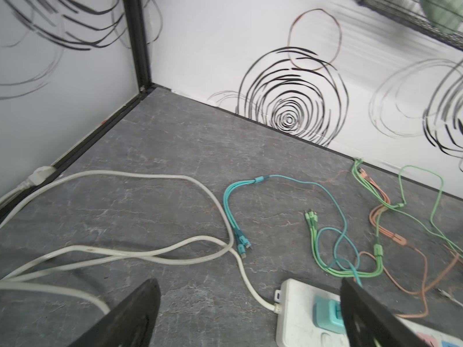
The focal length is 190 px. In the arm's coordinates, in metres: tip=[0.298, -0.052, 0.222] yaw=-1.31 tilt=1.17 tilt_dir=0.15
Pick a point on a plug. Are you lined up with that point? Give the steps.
Plug: pixel (325, 312)
Where the gripper would land, going straight down: (202, 327)
Error right in the picture ≈ 0.146 m
Error up in the picture ≈ 0.012 m
Picture right, in the arm's axes = (cos(yaw), sin(yaw)) = (cos(-1.31), sin(-1.31)) = (0.258, -0.966)
Picture up, in the arm's axes = (-sin(yaw), cos(yaw)) = (0.966, 0.258)
Move = error right × picture right + error up × picture up = 0.146 × (0.258, -0.966) + 0.012 × (0.966, 0.258) = (0.049, -0.138) m
Goal = tip + move = (0.298, -0.052) + (0.049, -0.138) = (0.347, -0.190) m
Length of the move = √(0.049² + (-0.138)²) = 0.146 m
Lined up (within 0.02 m)? 0.146 ≥ 0.02, so no
